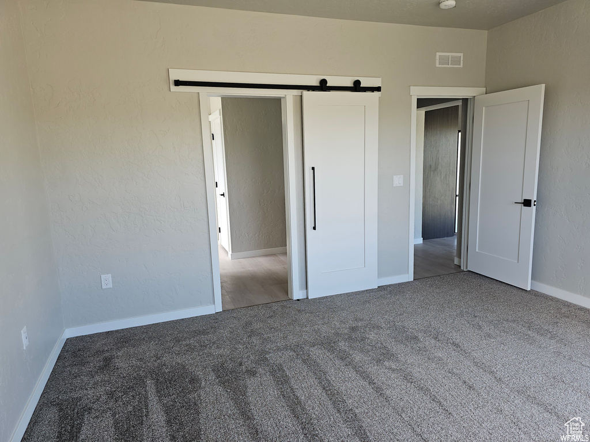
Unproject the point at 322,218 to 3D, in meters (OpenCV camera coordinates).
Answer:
(0.28, -0.03, 3.81)

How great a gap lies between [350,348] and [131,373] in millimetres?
1571

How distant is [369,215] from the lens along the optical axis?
4004 mm

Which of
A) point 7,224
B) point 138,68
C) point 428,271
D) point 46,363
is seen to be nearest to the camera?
point 7,224

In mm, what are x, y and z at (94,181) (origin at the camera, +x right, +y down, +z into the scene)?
(-1673, -334, 3135)

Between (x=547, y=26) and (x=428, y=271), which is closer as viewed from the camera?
(x=547, y=26)

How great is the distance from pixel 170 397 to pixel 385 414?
50.9 inches

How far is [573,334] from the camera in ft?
9.75

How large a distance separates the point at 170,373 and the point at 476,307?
2728 mm

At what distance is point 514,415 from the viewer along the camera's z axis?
207 cm

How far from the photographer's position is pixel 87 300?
127 inches

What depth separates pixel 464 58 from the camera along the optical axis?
4.18 meters

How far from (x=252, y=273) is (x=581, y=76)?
158 inches

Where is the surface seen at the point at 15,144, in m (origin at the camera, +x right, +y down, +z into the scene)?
(-1.80, -0.50, 2.43)

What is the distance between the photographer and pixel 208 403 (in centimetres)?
226

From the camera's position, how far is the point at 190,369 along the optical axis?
2.64 meters

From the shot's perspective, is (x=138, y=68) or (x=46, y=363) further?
(x=138, y=68)

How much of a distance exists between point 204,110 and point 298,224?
141 centimetres

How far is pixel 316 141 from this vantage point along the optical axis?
367 centimetres

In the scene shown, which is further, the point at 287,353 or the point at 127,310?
the point at 127,310

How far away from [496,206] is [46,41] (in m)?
4.47

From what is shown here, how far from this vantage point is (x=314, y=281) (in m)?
3.89

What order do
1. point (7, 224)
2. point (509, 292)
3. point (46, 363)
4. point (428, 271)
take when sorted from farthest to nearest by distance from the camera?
point (428, 271) → point (509, 292) → point (46, 363) → point (7, 224)
